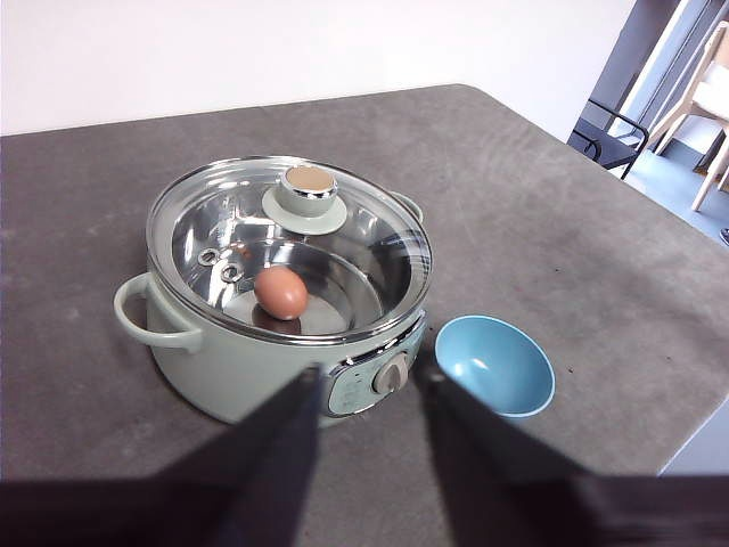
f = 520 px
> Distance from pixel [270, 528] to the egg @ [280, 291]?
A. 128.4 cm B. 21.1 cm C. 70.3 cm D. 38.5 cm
D.
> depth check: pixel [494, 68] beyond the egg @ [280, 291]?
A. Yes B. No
A.
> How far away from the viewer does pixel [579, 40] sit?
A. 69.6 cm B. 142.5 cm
B.
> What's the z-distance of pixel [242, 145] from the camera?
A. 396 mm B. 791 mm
B.
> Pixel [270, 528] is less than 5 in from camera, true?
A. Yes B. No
A.
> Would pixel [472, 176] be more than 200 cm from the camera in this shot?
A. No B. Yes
A.
